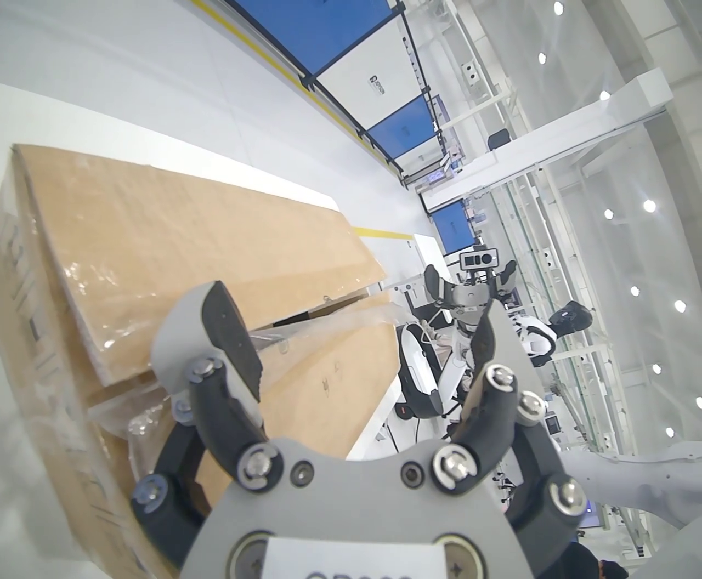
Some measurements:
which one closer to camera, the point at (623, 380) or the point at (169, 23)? the point at (169, 23)
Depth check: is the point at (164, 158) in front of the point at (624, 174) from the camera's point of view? yep
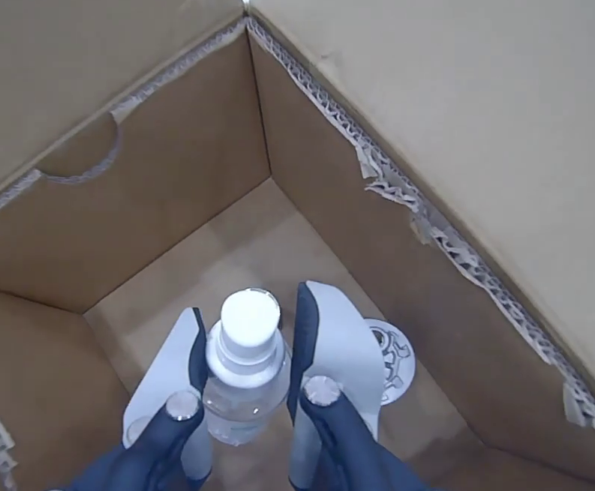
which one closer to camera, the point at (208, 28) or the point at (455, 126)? the point at (455, 126)
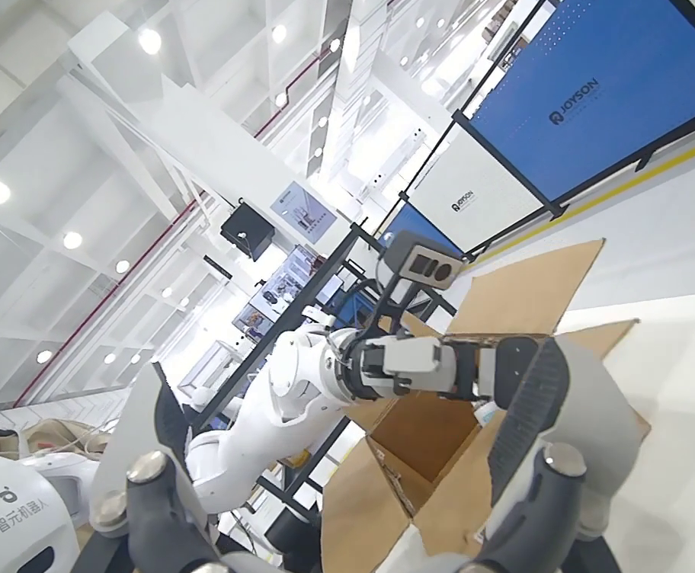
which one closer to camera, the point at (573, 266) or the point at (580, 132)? the point at (573, 266)
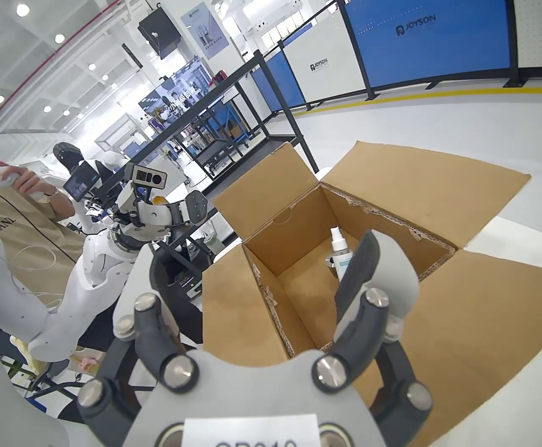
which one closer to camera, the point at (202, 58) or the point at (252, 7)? the point at (202, 58)
